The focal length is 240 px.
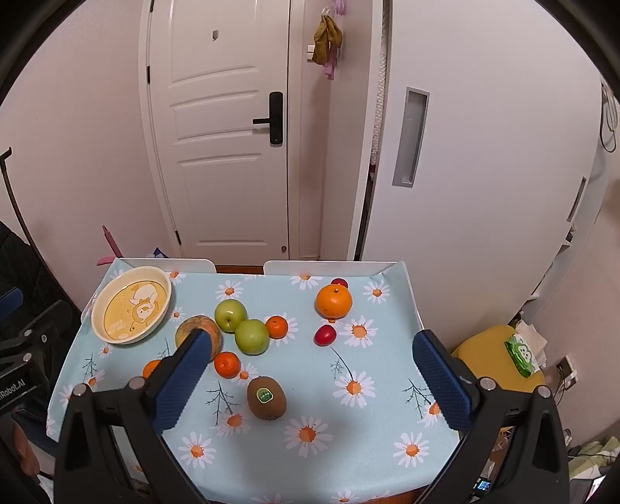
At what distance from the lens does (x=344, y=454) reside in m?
0.219

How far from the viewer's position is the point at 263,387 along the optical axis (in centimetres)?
26.4

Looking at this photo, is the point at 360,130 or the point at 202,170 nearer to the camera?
the point at 360,130

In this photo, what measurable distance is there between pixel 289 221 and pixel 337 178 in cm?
72.3

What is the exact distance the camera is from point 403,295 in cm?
40.0

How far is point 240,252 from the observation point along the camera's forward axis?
1.535 m

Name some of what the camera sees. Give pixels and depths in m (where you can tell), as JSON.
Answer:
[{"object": "tissue pack", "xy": [522, 355]}, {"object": "table", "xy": [349, 447], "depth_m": 0.226}, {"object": "kiwi", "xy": [266, 397], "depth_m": 0.252}]

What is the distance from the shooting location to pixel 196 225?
139.5cm

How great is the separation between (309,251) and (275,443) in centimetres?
133.4

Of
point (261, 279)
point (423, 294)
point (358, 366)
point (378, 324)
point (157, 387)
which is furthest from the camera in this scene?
point (423, 294)

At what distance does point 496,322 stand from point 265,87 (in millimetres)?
1527

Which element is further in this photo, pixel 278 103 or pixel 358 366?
pixel 278 103

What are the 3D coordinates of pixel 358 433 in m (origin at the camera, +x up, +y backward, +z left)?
(-0.235, -0.242, -0.064)

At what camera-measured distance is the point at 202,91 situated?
909mm

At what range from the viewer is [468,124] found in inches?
13.72

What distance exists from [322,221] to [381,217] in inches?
36.40

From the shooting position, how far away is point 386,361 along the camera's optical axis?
0.331m

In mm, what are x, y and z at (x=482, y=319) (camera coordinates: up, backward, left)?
(-269, -768, -711)
